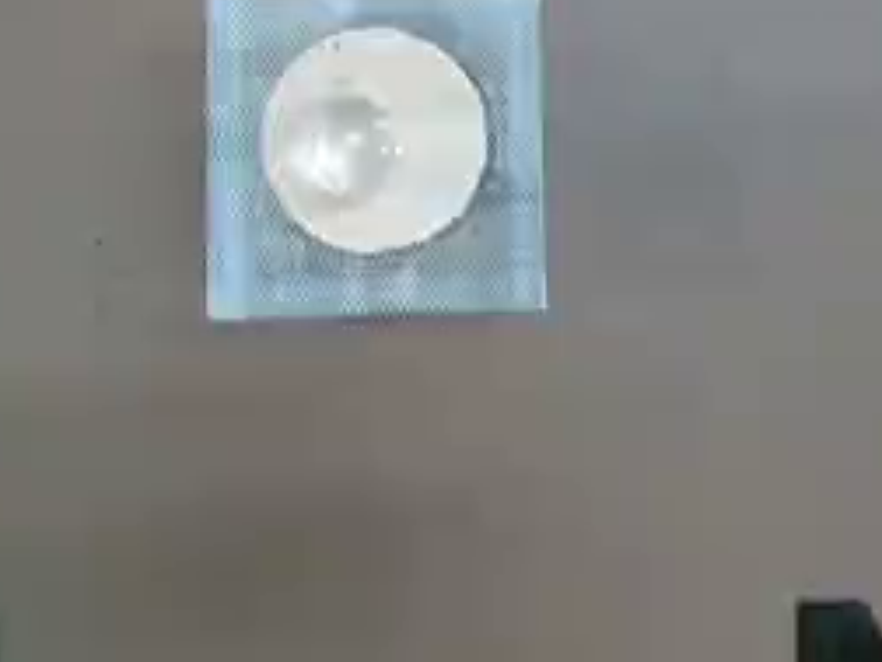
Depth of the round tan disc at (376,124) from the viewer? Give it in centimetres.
49.8 centimetres

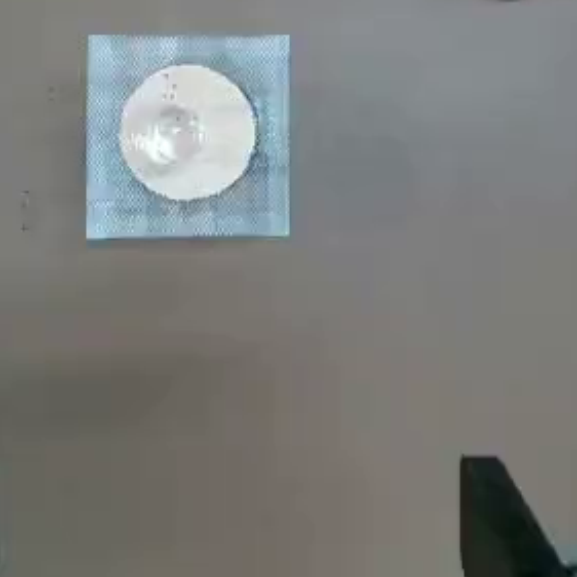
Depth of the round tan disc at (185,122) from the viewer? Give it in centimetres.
48.7 centimetres

